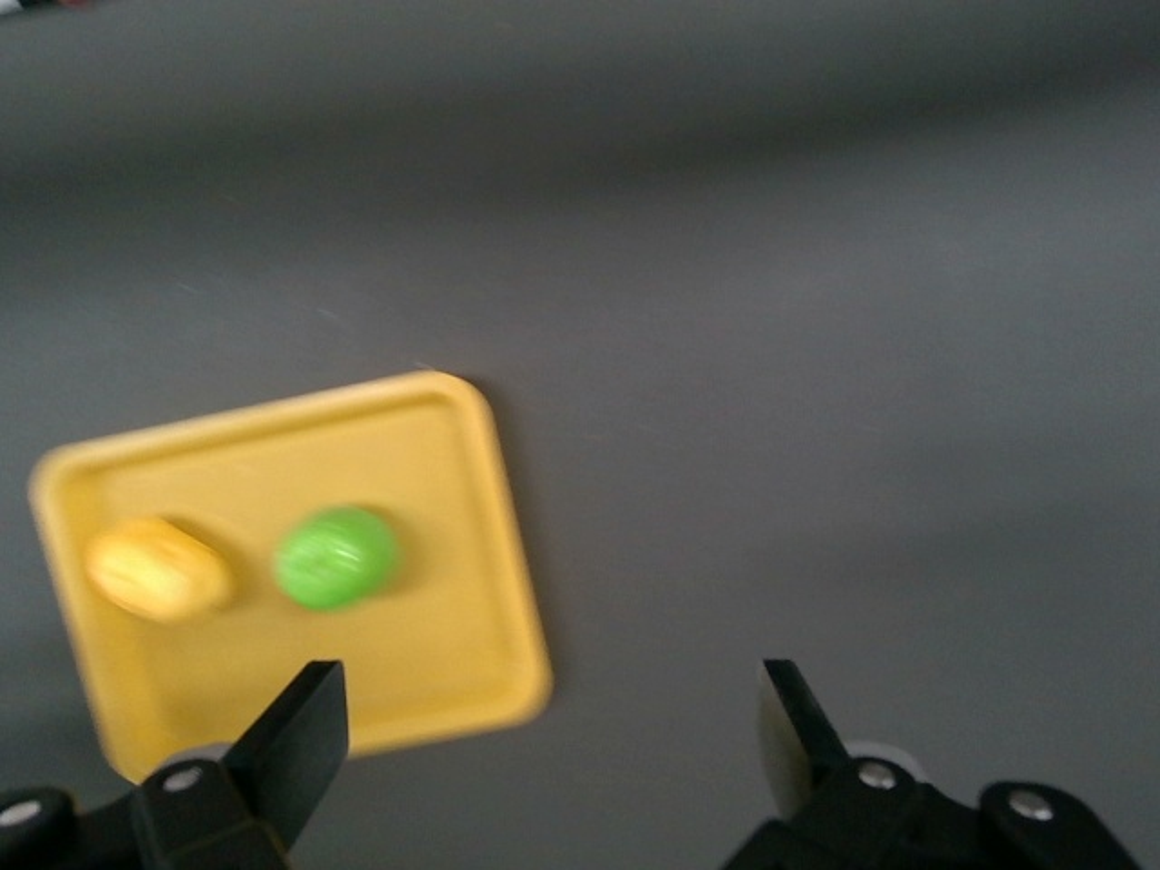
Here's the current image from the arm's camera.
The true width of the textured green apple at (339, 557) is 3 inches.
